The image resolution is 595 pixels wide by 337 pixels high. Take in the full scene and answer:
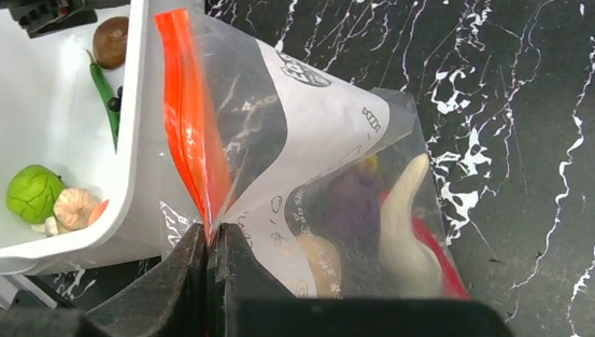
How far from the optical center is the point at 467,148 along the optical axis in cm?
38.4

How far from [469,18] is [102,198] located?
1.388 feet

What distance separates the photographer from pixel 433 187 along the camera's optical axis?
381mm

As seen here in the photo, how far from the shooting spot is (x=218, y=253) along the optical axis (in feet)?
0.379

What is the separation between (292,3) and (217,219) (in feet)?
1.419

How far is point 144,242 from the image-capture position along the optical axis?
397 mm

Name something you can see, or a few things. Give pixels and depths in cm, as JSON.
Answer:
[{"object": "zipper", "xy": [183, 99], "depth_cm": 13.4}]

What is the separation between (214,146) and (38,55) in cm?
62.3

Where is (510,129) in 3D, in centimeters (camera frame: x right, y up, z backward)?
(15.9, 2.9, -37.7)

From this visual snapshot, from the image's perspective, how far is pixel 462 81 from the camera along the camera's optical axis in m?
0.405

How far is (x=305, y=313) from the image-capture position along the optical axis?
3.5cm

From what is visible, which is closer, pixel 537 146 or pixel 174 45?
pixel 174 45

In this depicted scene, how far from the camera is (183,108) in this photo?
13.2 centimetres

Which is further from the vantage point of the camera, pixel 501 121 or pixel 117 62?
pixel 117 62

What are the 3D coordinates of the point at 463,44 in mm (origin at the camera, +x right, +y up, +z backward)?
(138, 104, -416)

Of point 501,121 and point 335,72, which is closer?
point 501,121

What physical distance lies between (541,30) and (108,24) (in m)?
0.493

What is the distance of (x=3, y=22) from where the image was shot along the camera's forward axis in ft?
1.908
